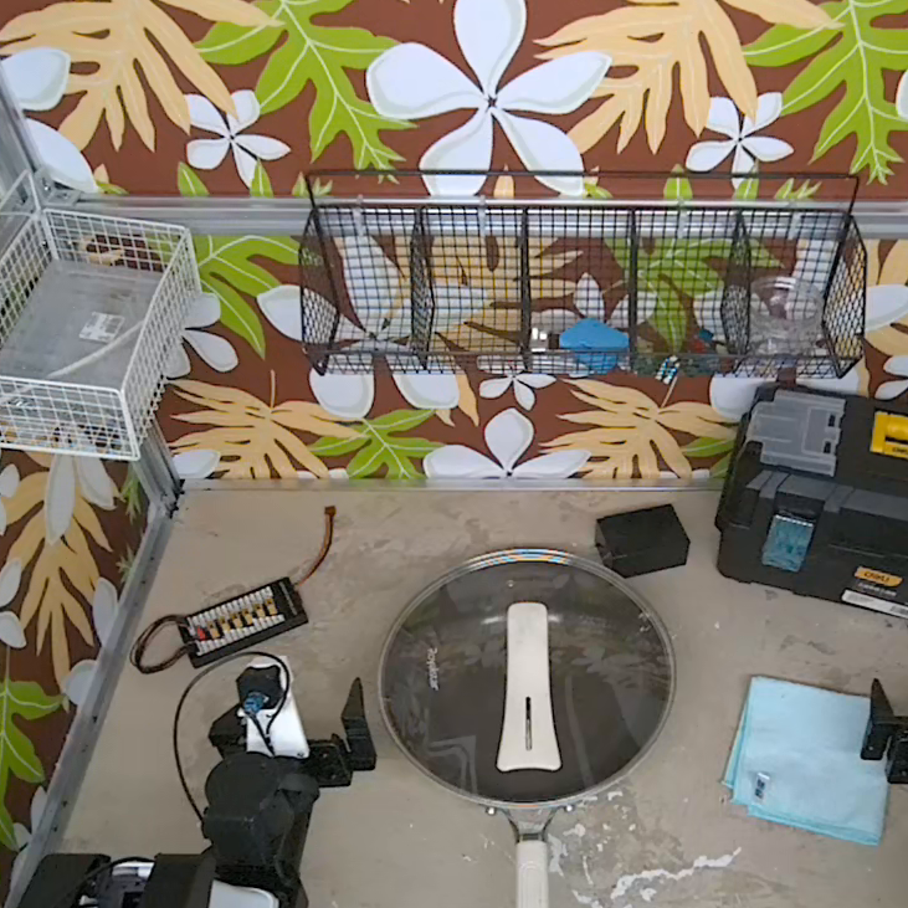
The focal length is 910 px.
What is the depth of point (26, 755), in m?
0.955
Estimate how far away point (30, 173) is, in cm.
89.6
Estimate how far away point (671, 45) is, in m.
0.833
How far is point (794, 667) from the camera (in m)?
1.056
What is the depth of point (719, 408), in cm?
117.3
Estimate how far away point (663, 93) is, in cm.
86.8
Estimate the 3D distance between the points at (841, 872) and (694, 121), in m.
0.753
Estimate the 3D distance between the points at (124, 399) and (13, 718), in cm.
37.7
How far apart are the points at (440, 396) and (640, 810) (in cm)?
57.9
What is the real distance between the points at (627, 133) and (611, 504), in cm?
46.8
